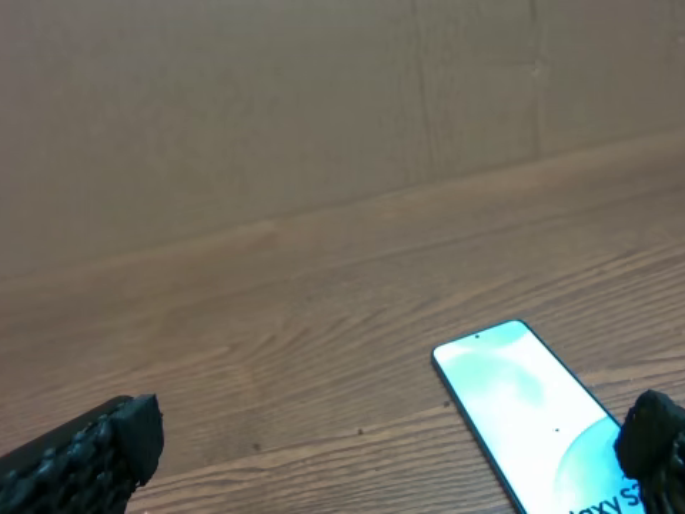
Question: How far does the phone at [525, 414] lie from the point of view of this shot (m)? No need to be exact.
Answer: 0.27 metres

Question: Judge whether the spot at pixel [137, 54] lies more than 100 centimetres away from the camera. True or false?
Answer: false

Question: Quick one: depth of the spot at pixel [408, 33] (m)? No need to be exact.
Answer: 0.53 metres

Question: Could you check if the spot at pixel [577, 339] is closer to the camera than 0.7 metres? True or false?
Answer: true

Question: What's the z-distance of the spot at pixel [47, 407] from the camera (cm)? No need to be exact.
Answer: 39 centimetres

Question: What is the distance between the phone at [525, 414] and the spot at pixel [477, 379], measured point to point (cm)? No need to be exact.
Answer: 4 centimetres

